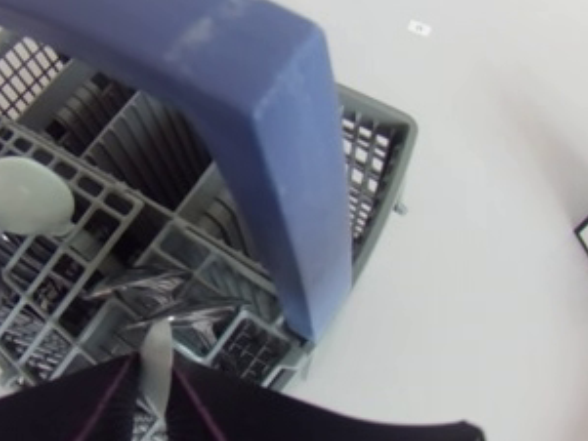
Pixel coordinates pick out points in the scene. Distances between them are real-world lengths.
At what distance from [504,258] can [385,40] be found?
188 millimetres

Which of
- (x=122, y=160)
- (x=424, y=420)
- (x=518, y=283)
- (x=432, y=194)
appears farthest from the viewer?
(x=432, y=194)

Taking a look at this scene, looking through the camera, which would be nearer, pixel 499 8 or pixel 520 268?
pixel 520 268

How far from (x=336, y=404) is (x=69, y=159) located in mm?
176

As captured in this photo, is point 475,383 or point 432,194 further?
point 432,194

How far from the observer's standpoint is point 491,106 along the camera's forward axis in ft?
0.995

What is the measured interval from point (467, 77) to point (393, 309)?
0.628 ft

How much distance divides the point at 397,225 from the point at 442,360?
3.23 inches

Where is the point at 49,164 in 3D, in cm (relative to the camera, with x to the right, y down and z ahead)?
(-9.2, -2.3, 15.0)

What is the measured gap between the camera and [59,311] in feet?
0.413

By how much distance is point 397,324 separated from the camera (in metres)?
0.238

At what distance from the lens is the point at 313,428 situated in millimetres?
58

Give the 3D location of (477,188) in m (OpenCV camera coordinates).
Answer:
(0.122, -0.022, 0.274)

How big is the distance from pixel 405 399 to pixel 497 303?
7.8cm

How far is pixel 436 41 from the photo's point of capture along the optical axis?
0.333m

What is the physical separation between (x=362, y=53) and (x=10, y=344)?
0.305 m

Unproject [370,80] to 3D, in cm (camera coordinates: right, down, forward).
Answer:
(6.0, -10.0, 31.4)

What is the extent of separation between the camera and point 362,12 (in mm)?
350

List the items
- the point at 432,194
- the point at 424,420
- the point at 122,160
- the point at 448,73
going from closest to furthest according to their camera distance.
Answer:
the point at 122,160
the point at 424,420
the point at 432,194
the point at 448,73

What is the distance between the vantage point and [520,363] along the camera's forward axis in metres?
0.226

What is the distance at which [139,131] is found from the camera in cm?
18.2

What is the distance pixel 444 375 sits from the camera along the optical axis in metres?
0.225

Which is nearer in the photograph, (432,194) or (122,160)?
(122,160)
